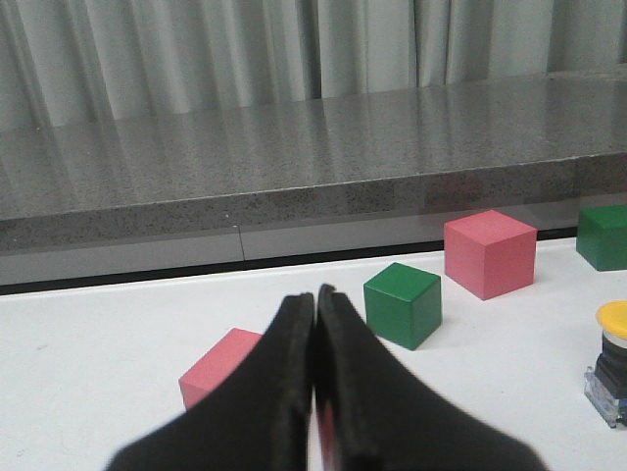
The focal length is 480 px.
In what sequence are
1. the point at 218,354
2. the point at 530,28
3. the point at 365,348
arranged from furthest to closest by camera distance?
the point at 530,28
the point at 218,354
the point at 365,348

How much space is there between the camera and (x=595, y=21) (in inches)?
43.76

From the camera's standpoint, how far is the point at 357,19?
1110 millimetres

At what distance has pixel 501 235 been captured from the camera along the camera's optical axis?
1.481 ft

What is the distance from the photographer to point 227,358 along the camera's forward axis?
32.7 centimetres

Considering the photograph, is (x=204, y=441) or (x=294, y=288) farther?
(x=294, y=288)

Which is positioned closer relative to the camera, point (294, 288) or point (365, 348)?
point (365, 348)

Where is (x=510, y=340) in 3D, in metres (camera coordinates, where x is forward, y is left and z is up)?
(0.405, -0.165, -0.106)

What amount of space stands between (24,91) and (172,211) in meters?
0.849

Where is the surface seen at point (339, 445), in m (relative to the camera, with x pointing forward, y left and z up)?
(0.069, -0.004, -0.033)

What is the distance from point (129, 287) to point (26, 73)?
2.732 ft

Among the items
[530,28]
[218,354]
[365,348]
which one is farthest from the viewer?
[530,28]

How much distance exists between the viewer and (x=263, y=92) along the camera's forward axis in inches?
45.56

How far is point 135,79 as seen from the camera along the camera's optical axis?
1.134 meters

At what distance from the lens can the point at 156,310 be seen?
1.674ft

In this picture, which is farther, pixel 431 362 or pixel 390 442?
pixel 431 362

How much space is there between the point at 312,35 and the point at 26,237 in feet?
2.562

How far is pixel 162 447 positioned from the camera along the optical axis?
0.060m

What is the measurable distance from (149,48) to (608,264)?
1015 millimetres

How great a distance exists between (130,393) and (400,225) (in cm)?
32.3

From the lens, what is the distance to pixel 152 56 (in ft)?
3.658

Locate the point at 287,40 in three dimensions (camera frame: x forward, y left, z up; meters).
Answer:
(1.100, 0.061, 0.394)

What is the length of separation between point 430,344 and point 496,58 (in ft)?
3.103
